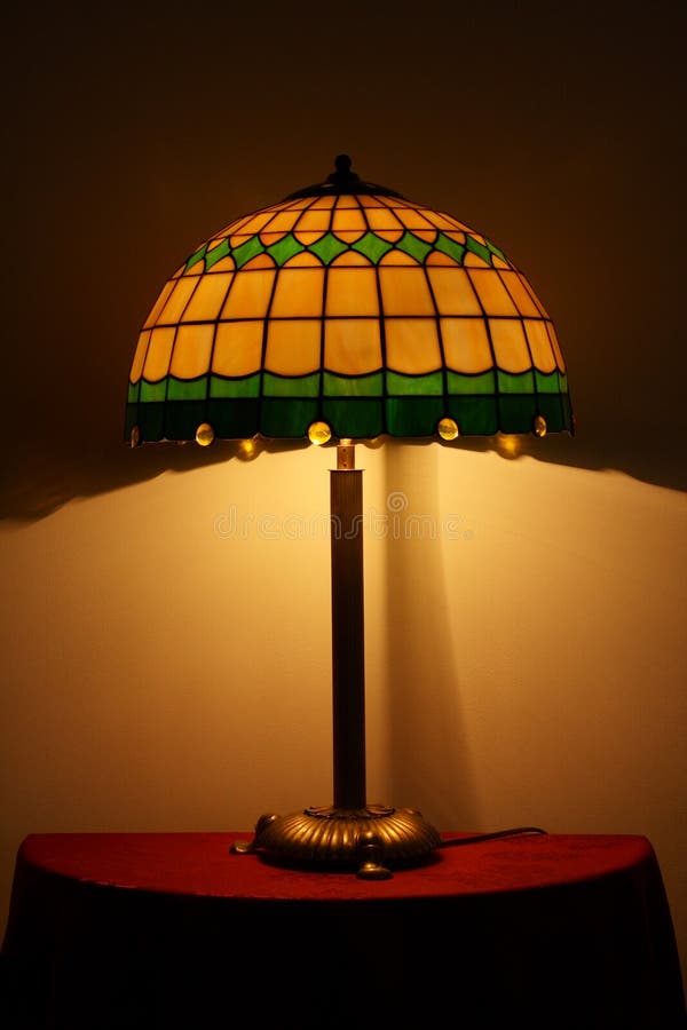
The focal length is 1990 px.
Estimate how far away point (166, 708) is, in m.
2.049
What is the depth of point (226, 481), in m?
2.032
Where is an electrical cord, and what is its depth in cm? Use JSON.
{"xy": [490, 836], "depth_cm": 187.5}
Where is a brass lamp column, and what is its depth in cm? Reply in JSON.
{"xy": [349, 807], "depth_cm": 178.0}
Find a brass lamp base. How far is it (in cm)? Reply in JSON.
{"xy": [344, 839], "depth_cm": 174.0}
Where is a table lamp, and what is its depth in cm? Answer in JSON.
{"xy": [342, 378], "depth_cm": 158.3}
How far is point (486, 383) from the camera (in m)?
1.611
